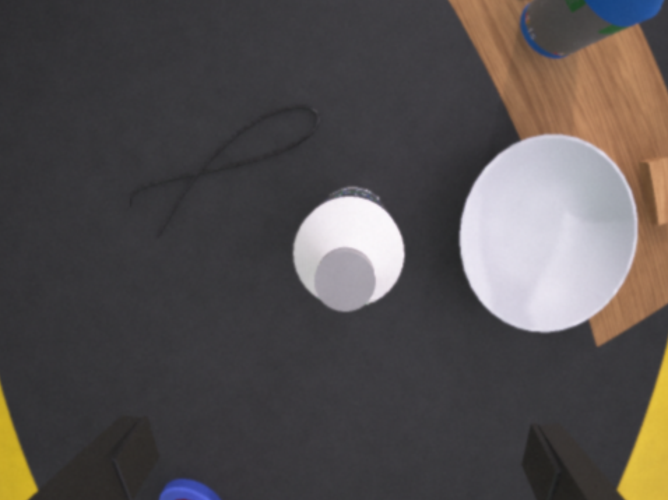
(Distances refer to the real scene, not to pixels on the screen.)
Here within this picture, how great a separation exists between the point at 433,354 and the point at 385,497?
8.36 inches

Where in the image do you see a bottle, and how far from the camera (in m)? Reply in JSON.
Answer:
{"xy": [348, 266], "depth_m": 0.208}

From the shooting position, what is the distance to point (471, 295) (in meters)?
0.430

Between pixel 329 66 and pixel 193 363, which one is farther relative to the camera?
pixel 193 363

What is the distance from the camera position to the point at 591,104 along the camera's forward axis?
382 millimetres

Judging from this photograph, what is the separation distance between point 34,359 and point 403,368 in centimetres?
48.3

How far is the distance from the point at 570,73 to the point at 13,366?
783 mm

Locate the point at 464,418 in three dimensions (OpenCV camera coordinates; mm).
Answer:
(149, 193, 458)

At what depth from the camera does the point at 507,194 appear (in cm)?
40.2

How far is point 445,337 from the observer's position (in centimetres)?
44.0

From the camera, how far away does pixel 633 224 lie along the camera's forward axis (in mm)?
357

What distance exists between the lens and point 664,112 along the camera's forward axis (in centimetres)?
37.5

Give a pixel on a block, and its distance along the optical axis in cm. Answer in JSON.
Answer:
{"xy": [658, 190], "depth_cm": 37.4}

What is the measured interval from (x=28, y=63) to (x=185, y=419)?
0.476 m

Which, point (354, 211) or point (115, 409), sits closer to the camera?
point (354, 211)

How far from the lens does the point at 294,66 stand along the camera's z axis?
0.397 metres

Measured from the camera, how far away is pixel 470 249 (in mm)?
389

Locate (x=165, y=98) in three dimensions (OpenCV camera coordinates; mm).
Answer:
(-174, -157, 409)

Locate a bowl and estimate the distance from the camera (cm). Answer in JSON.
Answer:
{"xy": [548, 232], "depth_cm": 40.8}
